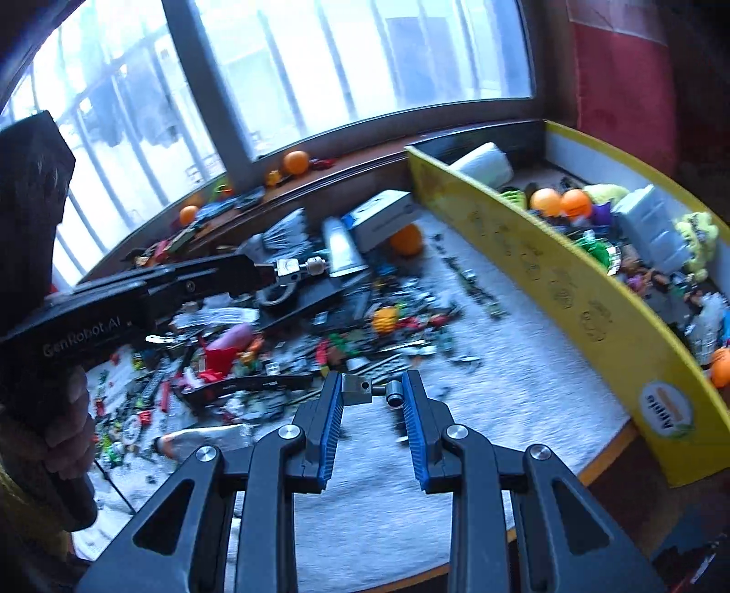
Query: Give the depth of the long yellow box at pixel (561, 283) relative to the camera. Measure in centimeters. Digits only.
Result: 18.6
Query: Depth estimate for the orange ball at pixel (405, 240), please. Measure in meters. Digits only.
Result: 0.310
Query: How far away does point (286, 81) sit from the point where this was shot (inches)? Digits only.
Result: 13.8
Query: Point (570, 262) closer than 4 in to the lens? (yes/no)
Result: no
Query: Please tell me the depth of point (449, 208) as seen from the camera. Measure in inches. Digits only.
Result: 12.5
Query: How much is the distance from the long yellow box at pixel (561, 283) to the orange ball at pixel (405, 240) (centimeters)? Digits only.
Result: 17.7
